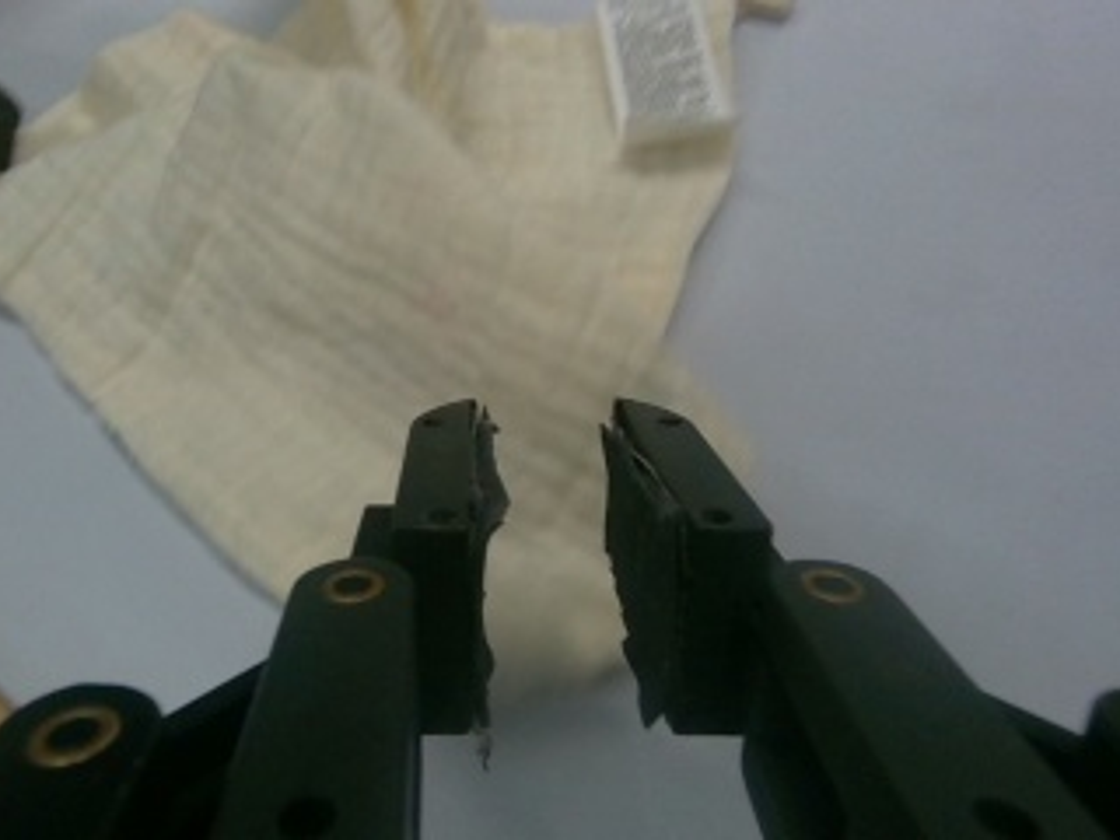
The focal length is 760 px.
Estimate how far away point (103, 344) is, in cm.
21.3
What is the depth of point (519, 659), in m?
0.138
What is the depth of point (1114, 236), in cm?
17.6
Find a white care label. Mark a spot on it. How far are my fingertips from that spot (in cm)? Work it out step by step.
Where the fingertips would meet: pixel (541, 463), depth: about 11.2 cm
White care label: pixel (666, 64), depth: about 22.6 cm
Ahead = object depth - fingertip depth = 22.6 - 11.2 = 11.4 cm
Right of the fingertips: about 4.6 cm
Down from the fingertips: about -11.2 cm
Total distance = sqrt(ahead^2 + right^2 + down^2) = sqrt(11.4^2 + 4.6^2 + (-11.2)^2) = 16.6 cm
